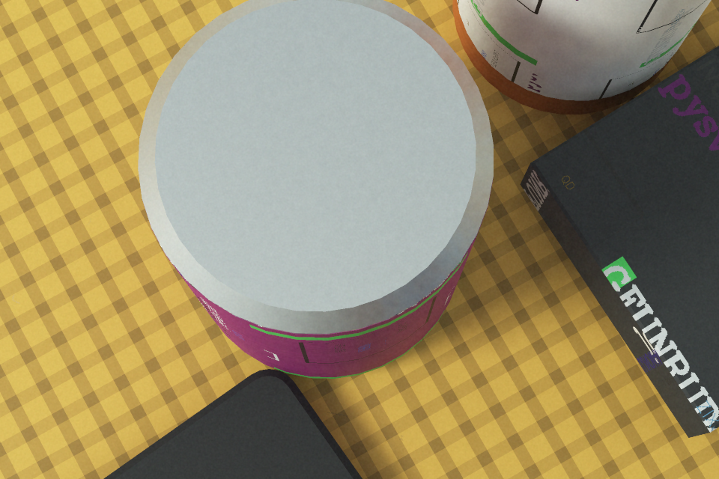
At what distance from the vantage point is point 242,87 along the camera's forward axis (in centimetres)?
31.9

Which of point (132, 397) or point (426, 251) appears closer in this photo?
point (426, 251)

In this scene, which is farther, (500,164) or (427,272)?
(500,164)

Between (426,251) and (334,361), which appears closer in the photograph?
(426,251)

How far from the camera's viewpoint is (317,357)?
1.181 feet

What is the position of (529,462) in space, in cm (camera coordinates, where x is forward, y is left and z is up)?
(41.5, -4.6, -6.0)

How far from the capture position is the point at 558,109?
0.428m

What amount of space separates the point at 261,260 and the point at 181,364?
0.114 meters

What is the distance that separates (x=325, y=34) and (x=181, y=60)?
0.030 m

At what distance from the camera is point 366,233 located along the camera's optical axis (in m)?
0.314

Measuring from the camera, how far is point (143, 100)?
17.03 inches

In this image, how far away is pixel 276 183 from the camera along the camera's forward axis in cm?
31.6

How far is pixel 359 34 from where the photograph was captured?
322mm

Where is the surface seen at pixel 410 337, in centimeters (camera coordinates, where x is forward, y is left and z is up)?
(38.1, -1.3, -2.4)

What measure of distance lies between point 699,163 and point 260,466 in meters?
0.139

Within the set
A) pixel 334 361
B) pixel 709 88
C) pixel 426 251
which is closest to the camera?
pixel 426 251

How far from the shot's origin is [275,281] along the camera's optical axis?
31.2 cm

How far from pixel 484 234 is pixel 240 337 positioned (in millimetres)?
88

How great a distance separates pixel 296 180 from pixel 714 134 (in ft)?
0.450

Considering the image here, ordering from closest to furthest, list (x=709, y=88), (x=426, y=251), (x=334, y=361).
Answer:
(x=426, y=251) < (x=334, y=361) < (x=709, y=88)

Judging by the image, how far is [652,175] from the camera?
40.0 cm

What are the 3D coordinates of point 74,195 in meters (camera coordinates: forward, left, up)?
(0.428, 0.079, 0.012)

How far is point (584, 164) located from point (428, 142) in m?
0.094
